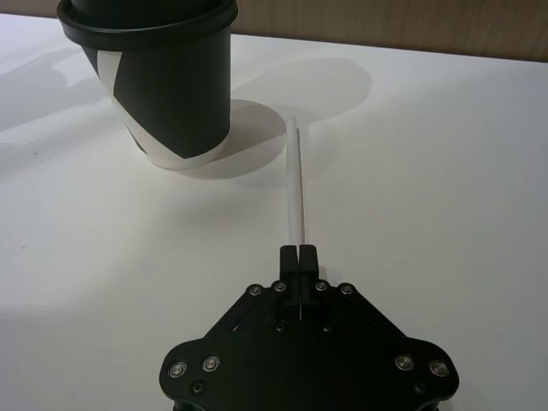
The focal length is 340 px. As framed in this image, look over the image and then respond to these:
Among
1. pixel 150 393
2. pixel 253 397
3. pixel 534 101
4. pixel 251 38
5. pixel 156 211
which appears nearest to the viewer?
pixel 253 397

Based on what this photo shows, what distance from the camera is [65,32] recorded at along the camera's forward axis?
160mm

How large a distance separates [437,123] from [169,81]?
7.93 inches

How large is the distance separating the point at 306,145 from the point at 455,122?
122mm

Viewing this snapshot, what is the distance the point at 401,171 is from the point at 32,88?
1.067 feet

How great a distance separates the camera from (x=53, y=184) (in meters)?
0.222

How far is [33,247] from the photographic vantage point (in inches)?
7.42

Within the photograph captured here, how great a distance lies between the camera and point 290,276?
0.158 metres

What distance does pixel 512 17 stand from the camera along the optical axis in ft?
0.984

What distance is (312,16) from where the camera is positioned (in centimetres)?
33.9

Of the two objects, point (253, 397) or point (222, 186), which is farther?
point (222, 186)

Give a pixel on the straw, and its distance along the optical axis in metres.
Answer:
[293,180], 0.220 metres

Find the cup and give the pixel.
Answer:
(163,77)

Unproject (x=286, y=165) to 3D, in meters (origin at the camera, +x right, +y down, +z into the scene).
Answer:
(0.007, -0.027, 0.231)

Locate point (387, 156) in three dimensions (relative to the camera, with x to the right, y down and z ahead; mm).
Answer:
(78, -35, 236)

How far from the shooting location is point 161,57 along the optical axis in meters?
0.157

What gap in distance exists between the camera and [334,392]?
0.097 metres

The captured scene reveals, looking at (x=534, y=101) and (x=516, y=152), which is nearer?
(x=516, y=152)

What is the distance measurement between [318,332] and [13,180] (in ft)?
0.748
